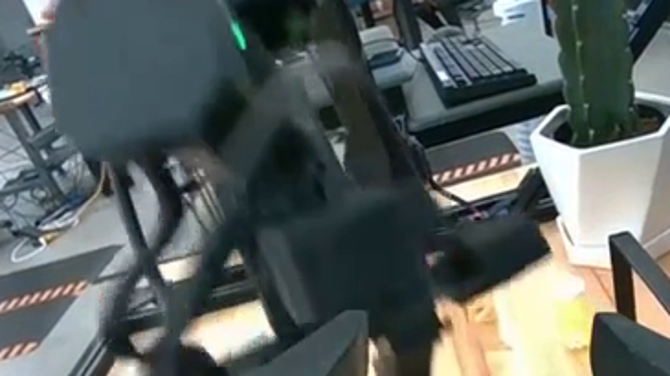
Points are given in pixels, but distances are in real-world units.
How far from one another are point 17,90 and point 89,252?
139.3cm

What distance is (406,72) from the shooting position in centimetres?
113.3

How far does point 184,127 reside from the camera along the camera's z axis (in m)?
0.186

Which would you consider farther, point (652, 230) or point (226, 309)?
point (226, 309)

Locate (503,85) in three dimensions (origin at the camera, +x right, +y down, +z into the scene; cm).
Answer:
(27.7, -16.8, 95.7)

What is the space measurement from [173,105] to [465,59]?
1.016m

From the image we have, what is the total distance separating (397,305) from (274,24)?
12.2 cm

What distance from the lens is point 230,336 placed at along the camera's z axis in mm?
680

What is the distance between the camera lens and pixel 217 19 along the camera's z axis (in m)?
0.192

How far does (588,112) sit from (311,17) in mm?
355

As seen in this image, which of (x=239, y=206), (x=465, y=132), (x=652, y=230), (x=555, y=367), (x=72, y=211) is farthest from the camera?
(x=72, y=211)

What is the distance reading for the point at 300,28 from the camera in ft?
0.836

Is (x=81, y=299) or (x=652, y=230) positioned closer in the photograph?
(x=652, y=230)

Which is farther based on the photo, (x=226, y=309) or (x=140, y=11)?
(x=226, y=309)

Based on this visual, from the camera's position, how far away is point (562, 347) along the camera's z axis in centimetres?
48.0

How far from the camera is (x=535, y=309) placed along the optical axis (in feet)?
1.766

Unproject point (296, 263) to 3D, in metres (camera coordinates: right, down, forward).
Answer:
(-0.012, 0.024, 0.194)

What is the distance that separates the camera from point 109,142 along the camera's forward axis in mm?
189

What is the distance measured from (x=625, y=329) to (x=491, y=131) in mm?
902

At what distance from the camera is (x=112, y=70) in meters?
0.194

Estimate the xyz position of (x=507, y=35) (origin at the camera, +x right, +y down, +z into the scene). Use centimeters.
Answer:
(36.6, -32.3, 124.4)

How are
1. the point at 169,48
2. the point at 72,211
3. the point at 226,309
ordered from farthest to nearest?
the point at 72,211 > the point at 226,309 > the point at 169,48

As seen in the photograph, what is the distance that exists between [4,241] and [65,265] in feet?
3.369
